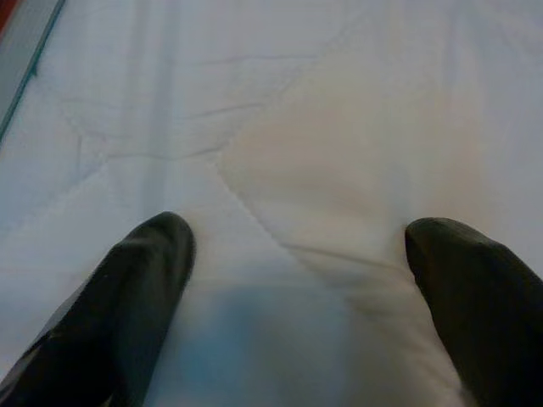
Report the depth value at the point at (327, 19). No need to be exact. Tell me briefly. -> Its depth is about 12 centimeters.
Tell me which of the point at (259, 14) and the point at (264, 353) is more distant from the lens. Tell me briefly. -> Looks like the point at (259, 14).
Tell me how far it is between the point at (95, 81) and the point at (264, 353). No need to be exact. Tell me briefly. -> Approximately 10 centimeters.
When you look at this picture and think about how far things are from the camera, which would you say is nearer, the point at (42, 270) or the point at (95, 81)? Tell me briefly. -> The point at (42, 270), it seems.
